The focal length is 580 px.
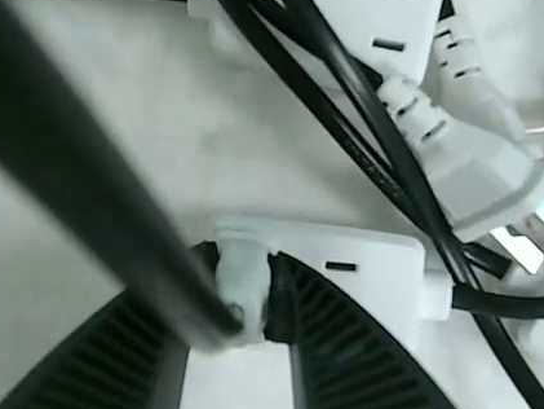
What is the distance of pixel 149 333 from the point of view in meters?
0.104

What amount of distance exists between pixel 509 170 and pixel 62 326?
0.108 meters

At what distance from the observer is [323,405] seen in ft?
0.295

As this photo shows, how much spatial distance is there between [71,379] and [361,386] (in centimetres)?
4.5

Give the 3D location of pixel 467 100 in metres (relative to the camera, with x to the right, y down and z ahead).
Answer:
(0.043, -0.023, 0.127)

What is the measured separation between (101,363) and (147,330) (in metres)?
0.011

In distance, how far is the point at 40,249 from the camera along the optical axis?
0.137 meters

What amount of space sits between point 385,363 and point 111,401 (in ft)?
0.144

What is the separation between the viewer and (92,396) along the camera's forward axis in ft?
0.291

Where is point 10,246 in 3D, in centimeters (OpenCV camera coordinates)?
(-6.1, 1.0, 13.7)

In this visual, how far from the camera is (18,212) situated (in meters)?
0.136

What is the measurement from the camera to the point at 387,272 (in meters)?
0.135

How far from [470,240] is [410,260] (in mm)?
14

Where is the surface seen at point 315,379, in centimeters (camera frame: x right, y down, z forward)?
(0.7, 2.8, 9.5)

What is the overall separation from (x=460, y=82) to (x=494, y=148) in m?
0.016

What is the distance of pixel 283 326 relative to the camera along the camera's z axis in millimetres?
119

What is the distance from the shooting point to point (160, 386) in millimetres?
97

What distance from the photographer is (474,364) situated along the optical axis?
0.478ft
